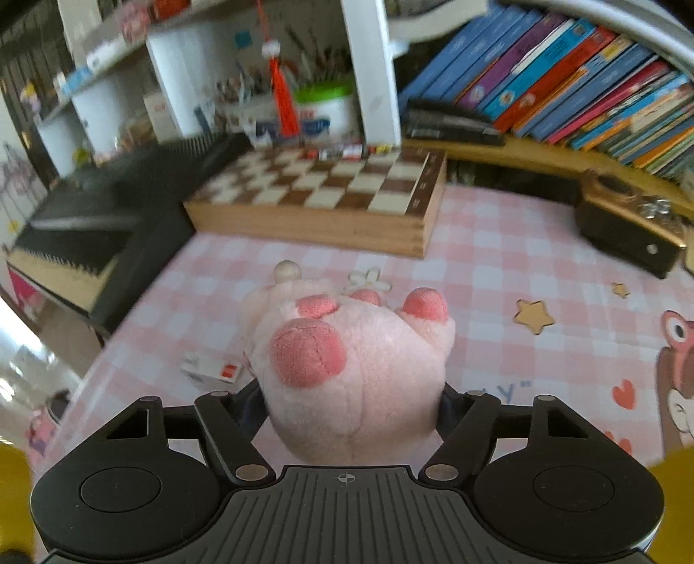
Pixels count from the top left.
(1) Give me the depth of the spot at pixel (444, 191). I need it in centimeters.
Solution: The depth is 35.1 centimeters.
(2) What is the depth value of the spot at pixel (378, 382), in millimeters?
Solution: That's 87 millimeters.
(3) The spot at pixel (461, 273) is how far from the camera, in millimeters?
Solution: Roughly 267 millimeters from the viewpoint.
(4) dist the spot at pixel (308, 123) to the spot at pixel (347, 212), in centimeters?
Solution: approx 24.5 centimeters
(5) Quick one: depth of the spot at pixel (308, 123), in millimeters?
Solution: The depth is 424 millimeters.
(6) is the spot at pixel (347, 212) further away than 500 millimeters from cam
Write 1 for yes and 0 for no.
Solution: 0
